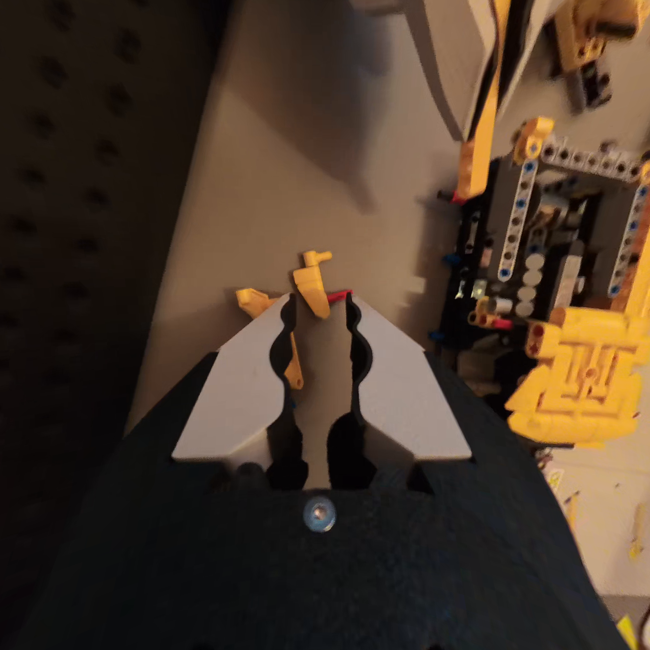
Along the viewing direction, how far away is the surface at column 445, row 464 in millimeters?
That's 61 millimeters.
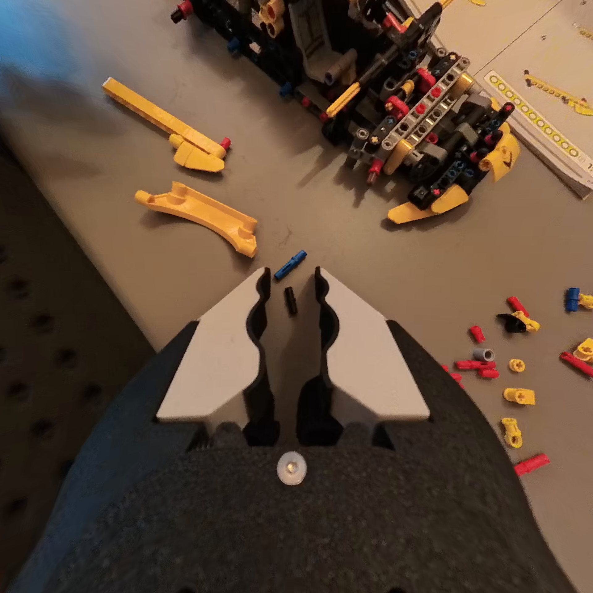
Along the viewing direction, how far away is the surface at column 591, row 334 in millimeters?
That's 167 millimeters.
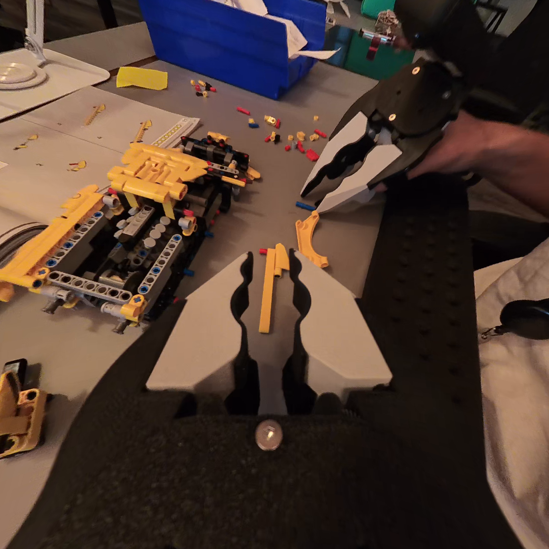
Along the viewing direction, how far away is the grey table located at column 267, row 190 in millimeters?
That's 290 millimeters.
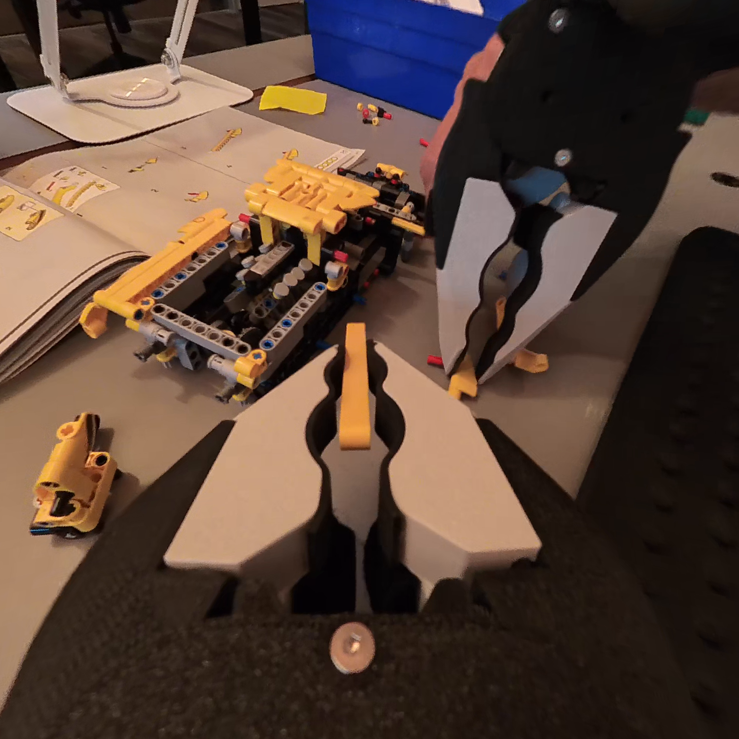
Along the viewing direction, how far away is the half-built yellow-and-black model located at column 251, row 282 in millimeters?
That's 198 millimeters.
